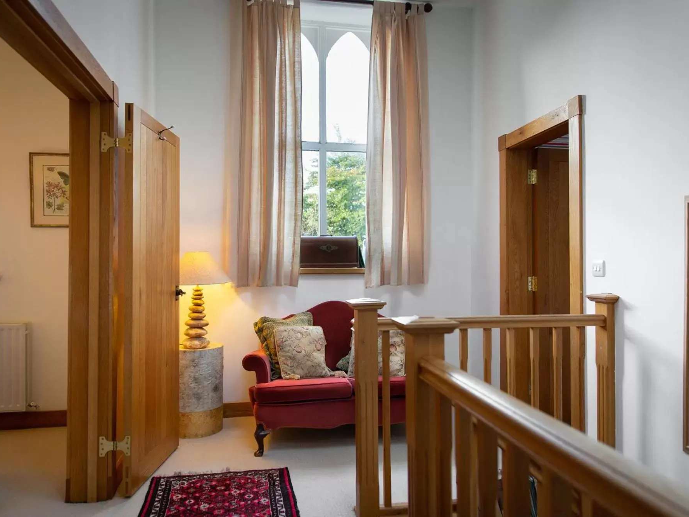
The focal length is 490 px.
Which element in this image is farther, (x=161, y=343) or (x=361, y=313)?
(x=161, y=343)

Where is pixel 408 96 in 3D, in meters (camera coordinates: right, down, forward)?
(0.53, -1.34, 4.02)

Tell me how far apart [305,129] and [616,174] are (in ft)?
7.95

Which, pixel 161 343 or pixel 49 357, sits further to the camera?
pixel 49 357

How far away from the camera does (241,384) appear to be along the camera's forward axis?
385cm

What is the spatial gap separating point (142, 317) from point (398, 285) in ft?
6.76

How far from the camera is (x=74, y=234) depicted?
2439mm

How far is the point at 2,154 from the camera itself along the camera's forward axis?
11.5ft

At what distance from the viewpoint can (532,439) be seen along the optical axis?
0.75 meters

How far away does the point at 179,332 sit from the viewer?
353 cm

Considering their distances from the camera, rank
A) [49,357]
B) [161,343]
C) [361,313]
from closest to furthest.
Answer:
[361,313]
[161,343]
[49,357]

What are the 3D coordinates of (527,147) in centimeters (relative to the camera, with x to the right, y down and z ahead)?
(132, -81, 354)

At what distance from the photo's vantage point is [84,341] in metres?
2.44

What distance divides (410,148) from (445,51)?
936mm

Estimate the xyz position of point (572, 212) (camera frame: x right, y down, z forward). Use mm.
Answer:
(1356, -273, 2918)

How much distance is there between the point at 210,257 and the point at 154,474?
1.45 metres

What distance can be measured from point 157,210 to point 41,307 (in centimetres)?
147

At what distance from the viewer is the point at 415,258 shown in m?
3.99

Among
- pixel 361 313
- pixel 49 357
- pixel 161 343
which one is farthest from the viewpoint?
pixel 49 357

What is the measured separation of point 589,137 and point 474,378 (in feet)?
7.35

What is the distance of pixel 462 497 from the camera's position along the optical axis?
42.2 inches

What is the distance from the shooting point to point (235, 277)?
3.79 m

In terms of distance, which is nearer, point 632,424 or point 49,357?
point 632,424
